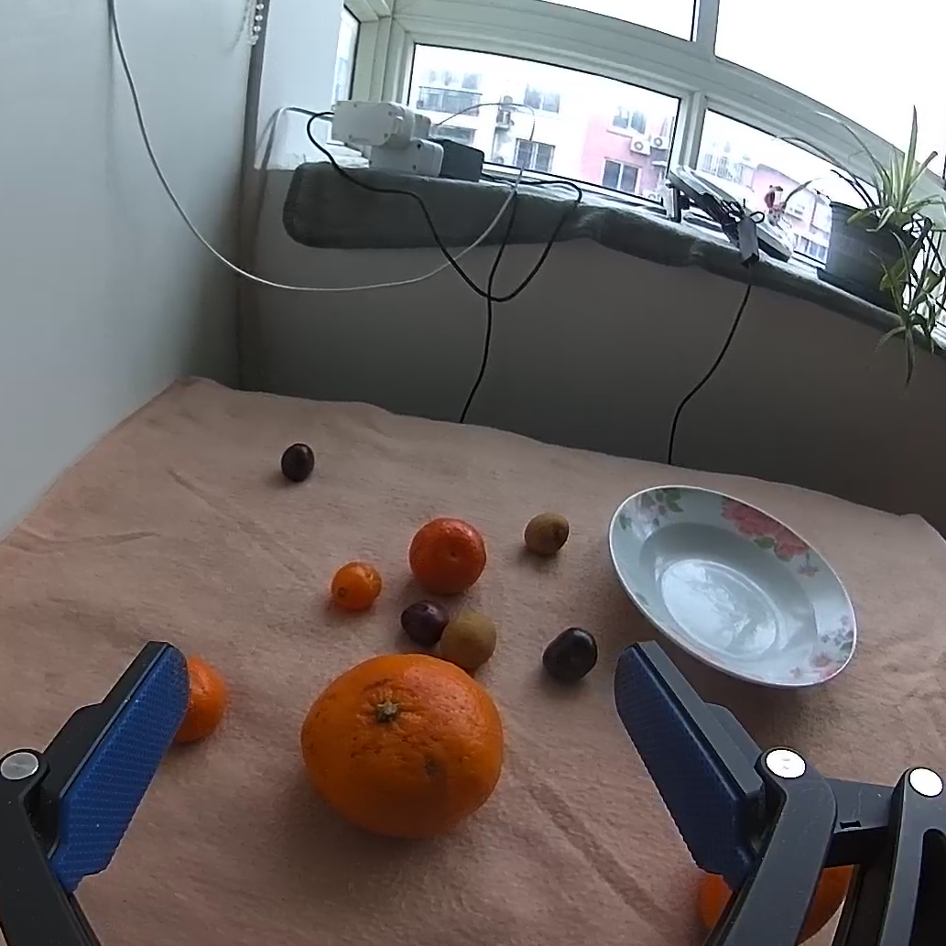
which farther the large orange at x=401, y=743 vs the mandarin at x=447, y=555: mandarin
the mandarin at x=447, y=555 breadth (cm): 4
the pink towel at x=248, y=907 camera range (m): 0.15
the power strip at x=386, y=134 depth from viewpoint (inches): 19
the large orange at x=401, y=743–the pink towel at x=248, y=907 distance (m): 0.08
